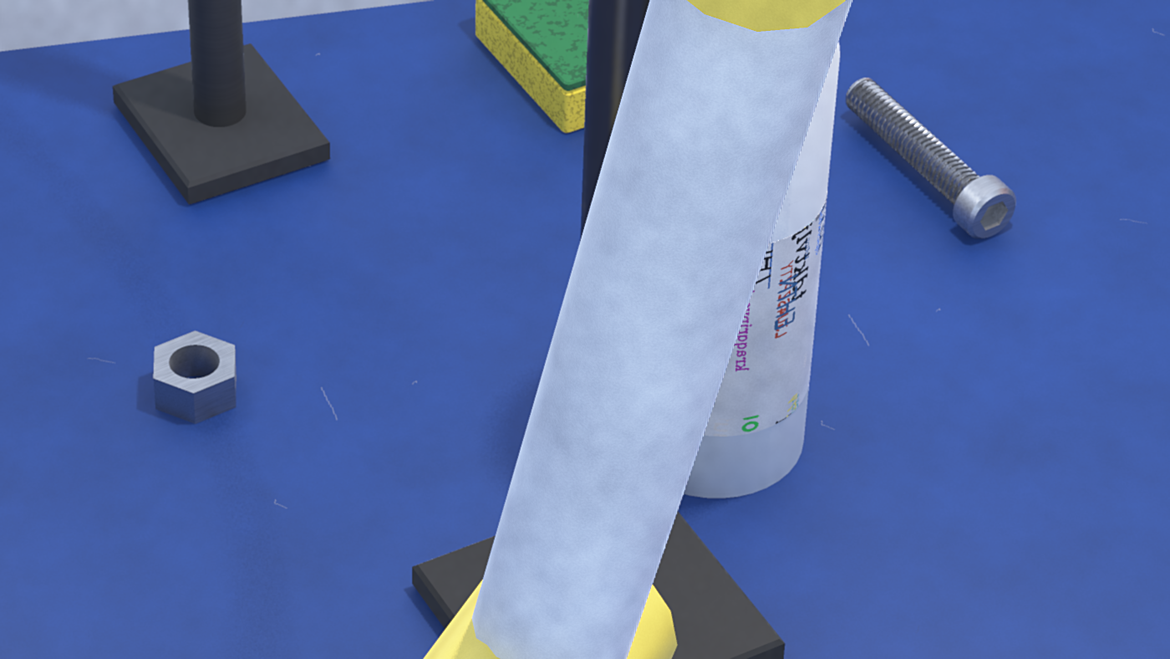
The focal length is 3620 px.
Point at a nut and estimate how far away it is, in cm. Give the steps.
Position in the image: (195, 362)
Endpoints: (154, 377), (236, 377)
Size in pixels = 236 - 154 = 82 px
Physical size ≈ 3.9 cm
Distance from the camera = focal length · physical size / size in pixels = 3620 · 3.9 / 82 = 172.2 cm
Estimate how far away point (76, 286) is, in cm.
180.1
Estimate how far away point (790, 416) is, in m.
1.688
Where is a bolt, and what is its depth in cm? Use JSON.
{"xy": [934, 161], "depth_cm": 185.7}
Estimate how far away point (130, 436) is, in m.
1.721
